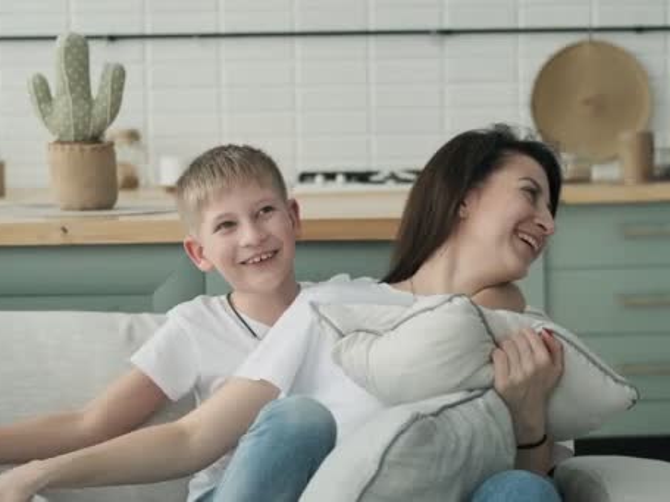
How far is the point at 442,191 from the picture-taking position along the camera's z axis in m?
2.25

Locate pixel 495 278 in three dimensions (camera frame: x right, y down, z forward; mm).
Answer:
(237, 40, 2180)

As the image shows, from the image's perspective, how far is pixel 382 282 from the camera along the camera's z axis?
2.36 meters

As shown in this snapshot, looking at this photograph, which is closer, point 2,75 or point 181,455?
point 181,455

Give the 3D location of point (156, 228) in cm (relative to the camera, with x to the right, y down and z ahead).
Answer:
(-38, -5, 313)

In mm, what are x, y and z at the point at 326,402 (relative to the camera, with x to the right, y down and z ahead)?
(-12, 223, 2172)

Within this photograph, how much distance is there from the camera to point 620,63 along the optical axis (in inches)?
186

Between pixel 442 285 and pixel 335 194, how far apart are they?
6.14 feet

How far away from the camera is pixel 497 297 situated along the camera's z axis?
2.18m

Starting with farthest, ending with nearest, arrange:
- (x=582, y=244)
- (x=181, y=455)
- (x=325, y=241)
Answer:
1. (x=582, y=244)
2. (x=325, y=241)
3. (x=181, y=455)

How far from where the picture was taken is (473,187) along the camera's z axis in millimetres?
2239

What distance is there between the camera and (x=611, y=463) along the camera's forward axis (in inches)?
81.1

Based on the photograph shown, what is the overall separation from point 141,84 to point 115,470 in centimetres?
278

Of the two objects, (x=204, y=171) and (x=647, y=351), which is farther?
(x=647, y=351)

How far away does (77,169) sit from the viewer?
338 cm

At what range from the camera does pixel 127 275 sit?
317 centimetres

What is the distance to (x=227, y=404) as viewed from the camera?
215cm

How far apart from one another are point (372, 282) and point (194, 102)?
2.41m

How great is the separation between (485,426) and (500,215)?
1.39 ft

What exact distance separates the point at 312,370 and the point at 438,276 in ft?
0.78

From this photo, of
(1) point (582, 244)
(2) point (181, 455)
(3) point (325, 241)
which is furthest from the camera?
(1) point (582, 244)

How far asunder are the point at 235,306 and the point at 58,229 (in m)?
0.82

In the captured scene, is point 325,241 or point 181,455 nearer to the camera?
point 181,455
